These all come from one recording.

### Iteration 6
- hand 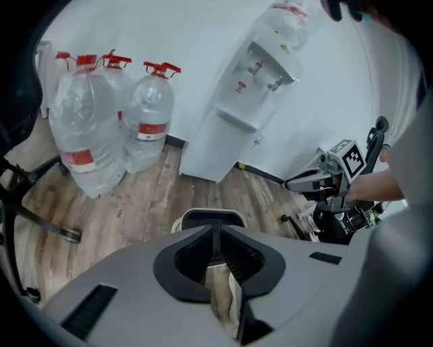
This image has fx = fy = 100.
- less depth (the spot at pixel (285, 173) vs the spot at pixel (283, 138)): The spot at pixel (283, 138).
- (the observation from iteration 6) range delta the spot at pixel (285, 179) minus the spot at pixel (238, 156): 76.4 cm.

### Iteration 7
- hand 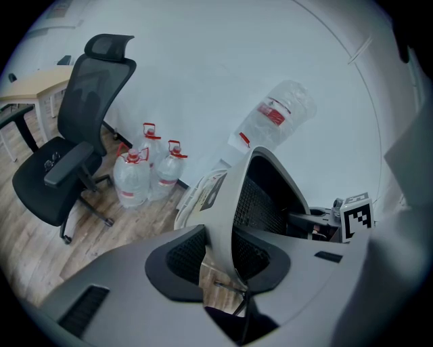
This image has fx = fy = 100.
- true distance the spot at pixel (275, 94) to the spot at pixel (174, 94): 72.2 cm.
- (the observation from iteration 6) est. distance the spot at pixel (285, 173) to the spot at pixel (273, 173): 21.0 cm.
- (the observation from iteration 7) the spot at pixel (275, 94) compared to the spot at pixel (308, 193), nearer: The spot at pixel (275, 94).
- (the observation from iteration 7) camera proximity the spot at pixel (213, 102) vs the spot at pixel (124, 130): The spot at pixel (213, 102).
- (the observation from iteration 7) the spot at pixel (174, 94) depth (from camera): 66.3 cm.
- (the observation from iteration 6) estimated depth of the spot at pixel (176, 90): 49.5 cm.
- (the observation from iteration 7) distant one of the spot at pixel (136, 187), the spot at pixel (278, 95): The spot at pixel (136, 187).
